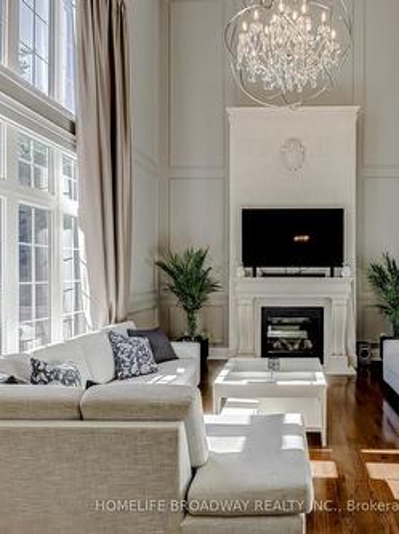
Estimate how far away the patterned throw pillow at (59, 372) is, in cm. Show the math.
Endpoints: (30, 372), (81, 375)
Actual size ~ 28.5 cm
Size in pixels = sqrt((81 - 30)**2 + (375 - 372)**2) = 51 px
Focal length ~ 480 px
Distance from the camera = focal length * actual size / size in pixels = 480 * 28.5 / 51 = 268.2 cm
